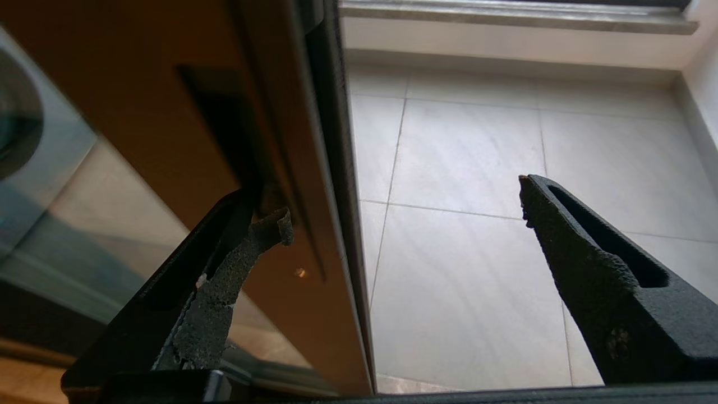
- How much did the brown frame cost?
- I can't tell that from the photo.
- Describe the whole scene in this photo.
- Two dark, worn gripper fingers reach in from the left and right sides of the view. On the left is a brown framed door or window panel with glass, and to the right of it is a floor of pale tiles. A white wall with a ledge runs along the top of the view.
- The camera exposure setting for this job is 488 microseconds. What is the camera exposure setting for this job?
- 488 microseconds.
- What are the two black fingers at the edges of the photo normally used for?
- Gripping and holding objects.
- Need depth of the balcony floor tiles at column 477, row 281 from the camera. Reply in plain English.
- The depth of the balcony floor tiles at column 477, row 281 is 1.21 m.
